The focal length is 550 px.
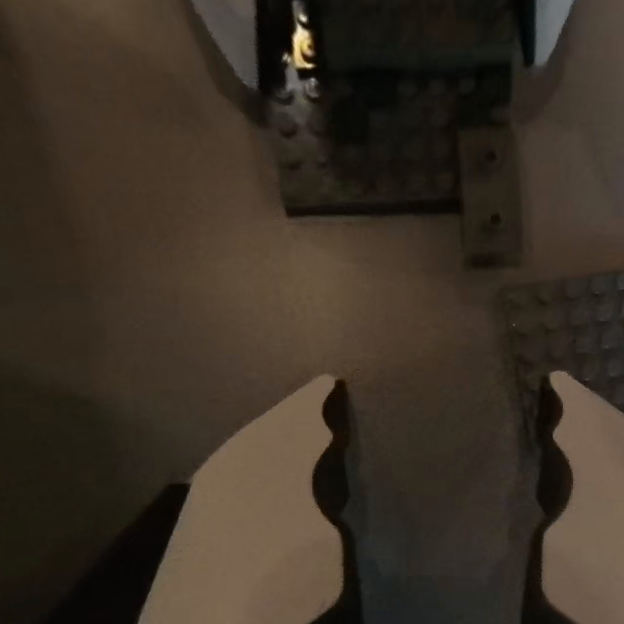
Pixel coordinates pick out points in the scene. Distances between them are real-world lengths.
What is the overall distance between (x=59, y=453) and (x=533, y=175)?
0.149 metres

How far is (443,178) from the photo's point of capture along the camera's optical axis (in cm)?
15.4

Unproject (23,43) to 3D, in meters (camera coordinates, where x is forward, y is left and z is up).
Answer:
(0.178, 0.069, 0.065)

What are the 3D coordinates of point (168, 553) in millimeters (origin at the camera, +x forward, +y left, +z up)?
(81, 20, -35)

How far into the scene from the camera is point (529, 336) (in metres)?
0.149

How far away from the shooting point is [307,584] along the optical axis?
0.233 feet

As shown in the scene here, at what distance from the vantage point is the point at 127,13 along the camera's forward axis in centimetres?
17.8

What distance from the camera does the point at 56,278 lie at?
163 mm

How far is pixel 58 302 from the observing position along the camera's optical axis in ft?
0.530

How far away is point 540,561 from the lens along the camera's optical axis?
0.067m

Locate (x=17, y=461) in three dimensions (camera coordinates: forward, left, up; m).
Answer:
(0.153, 0.070, -0.039)

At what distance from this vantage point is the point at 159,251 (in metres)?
0.163

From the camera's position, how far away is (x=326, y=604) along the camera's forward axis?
67 millimetres
